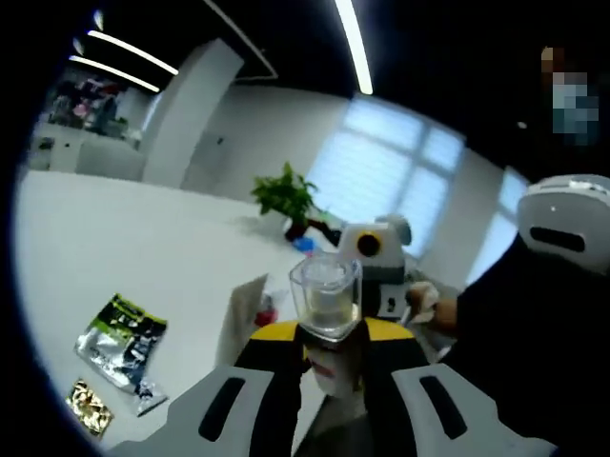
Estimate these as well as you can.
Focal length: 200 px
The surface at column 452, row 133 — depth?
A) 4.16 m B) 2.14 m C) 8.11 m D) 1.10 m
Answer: B
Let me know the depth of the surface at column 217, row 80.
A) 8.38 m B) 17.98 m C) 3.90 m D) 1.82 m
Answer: D
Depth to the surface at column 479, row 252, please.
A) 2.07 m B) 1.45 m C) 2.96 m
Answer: A
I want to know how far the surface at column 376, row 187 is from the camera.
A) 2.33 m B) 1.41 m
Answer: A
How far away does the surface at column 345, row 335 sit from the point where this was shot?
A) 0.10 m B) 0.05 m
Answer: A
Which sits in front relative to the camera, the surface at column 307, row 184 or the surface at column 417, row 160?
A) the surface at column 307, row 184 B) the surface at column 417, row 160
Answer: A
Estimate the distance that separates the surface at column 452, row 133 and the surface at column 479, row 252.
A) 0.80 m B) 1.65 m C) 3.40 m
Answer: B
